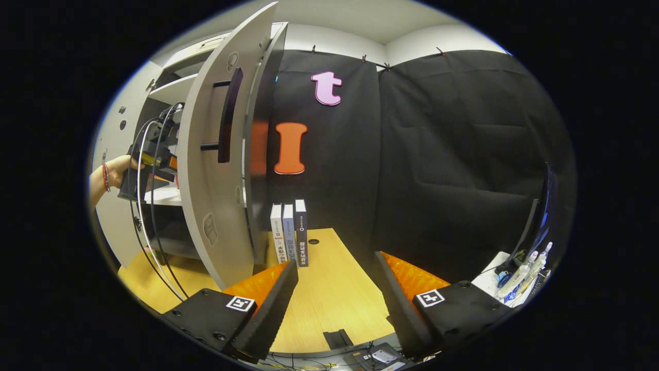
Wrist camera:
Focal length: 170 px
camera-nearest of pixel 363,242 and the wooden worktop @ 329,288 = wooden worktop @ 329,288
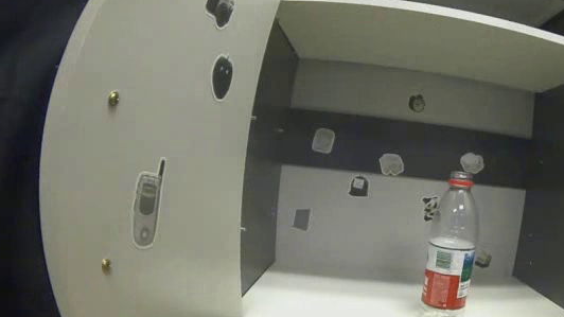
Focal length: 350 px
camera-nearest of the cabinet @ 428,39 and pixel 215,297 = pixel 215,297
